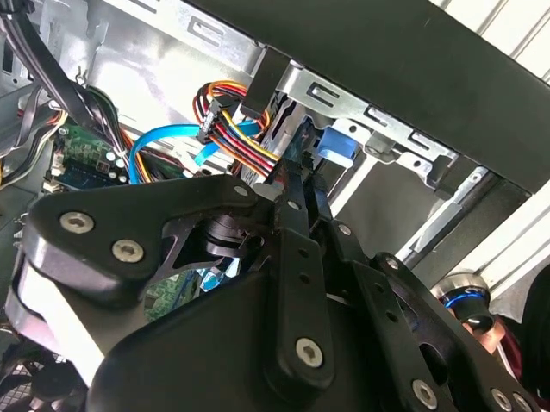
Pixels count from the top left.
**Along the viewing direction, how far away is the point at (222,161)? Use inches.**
Looks like 12.6 in.

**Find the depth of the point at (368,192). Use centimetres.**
Its depth is about 27.0 cm.

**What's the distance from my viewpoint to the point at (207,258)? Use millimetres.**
Around 107 mm.

